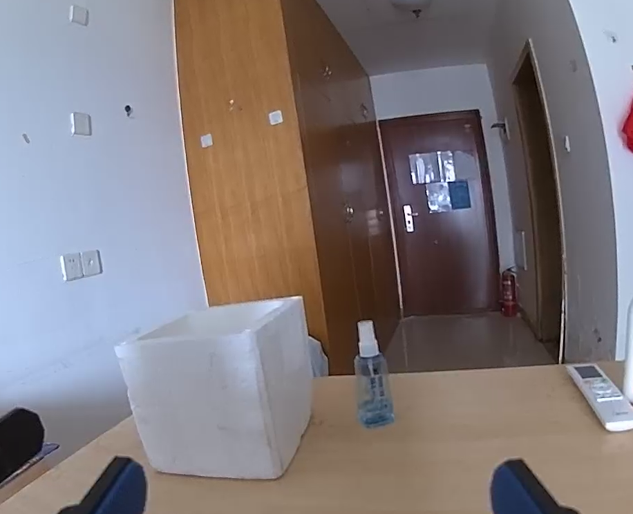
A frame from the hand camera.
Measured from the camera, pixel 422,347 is 10 ft away.
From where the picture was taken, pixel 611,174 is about 4 ft away.
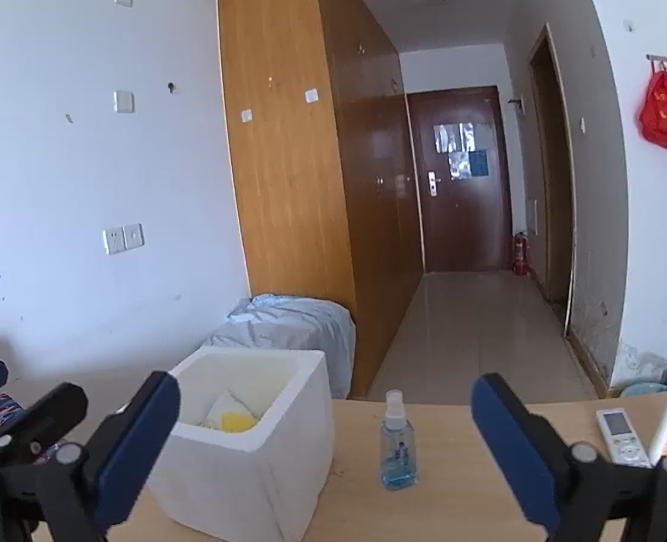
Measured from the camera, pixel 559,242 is 8 ft away.
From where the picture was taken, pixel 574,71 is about 5 ft away.
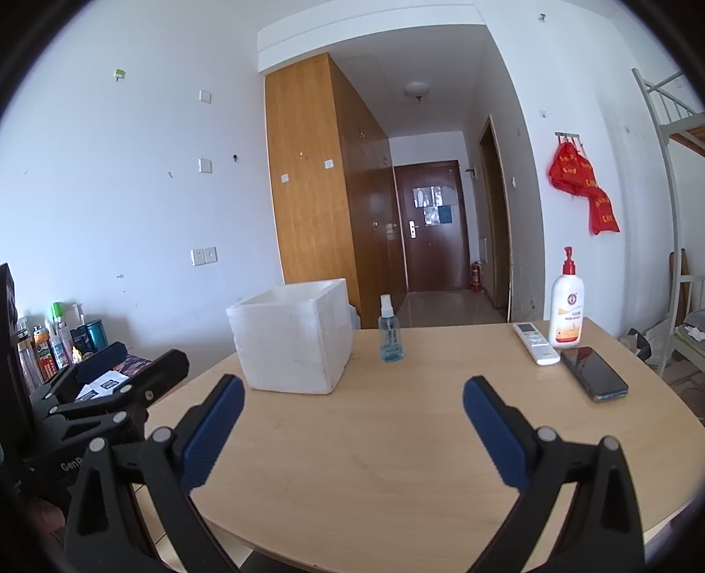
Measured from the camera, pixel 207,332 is 4 ft away.
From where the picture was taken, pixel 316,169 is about 6 ft away.
